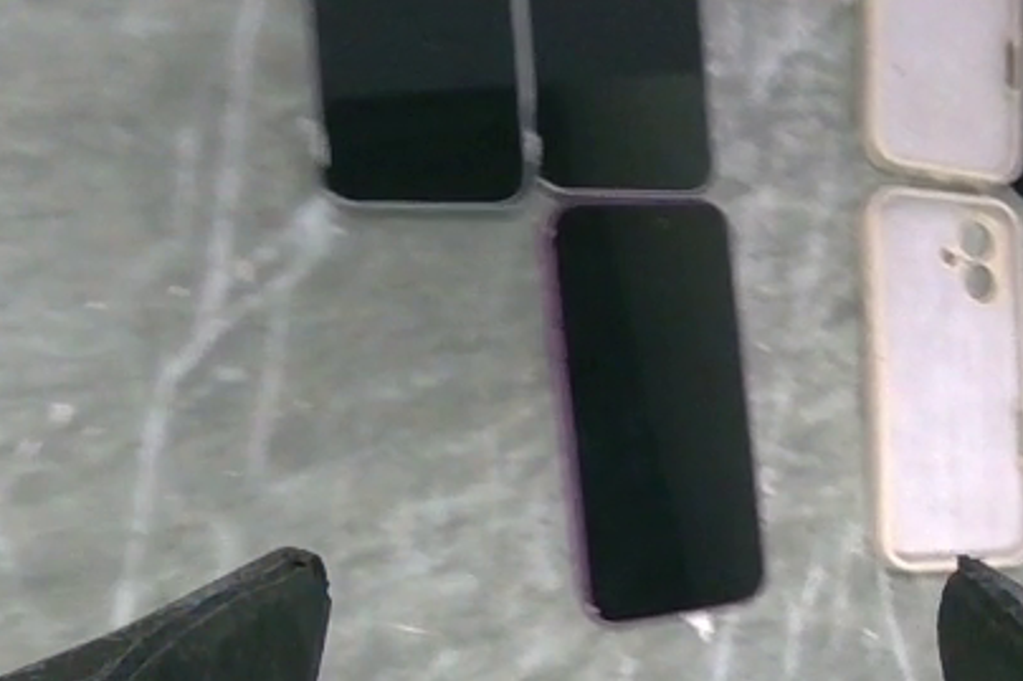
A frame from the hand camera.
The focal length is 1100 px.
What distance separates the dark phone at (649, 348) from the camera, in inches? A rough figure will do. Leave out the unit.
15
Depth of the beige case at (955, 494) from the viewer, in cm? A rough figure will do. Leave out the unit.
44
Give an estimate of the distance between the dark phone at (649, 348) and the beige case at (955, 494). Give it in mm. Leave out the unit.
146
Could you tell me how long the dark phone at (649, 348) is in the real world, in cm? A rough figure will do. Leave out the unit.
14
